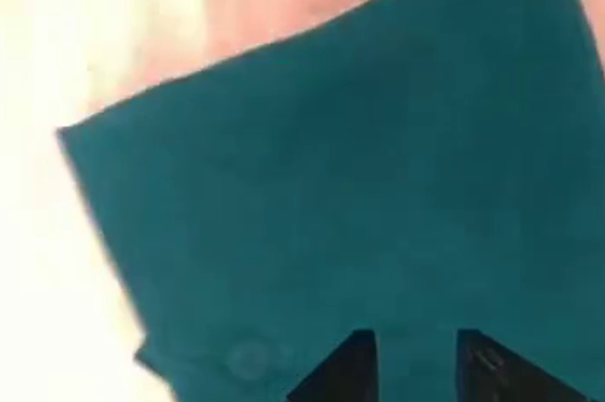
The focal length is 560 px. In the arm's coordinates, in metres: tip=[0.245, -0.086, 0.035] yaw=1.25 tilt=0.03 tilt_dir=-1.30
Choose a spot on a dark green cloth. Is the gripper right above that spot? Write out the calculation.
Dark green cloth: pixel (371, 245)
Where the gripper would land: (403, 287)
Error right in the picture ~ -0.008 m
Error up in the picture ~ 0.011 m
Picture right, in the arm's axes = (cos(yaw), sin(yaw)) = (cos(1.25), sin(1.25)) = (0.315, 0.949)
Picture up, in the arm's axes = (-sin(yaw), cos(yaw)) = (-0.949, 0.315)
Move = error right * picture right + error up * picture up = -0.008 * (0.315, 0.949) + 0.011 * (-0.949, 0.315) = (-0.013, -0.004) m
Target = tip + move = (0.245, -0.086) + (-0.013, -0.004) = (0.232, -0.090) m
Length of the move = sqrt((-0.013)**2 + (-0.004)**2) = 0.014 m
Lined up (within 0.02 m)? 0.014 < 0.02, so yes
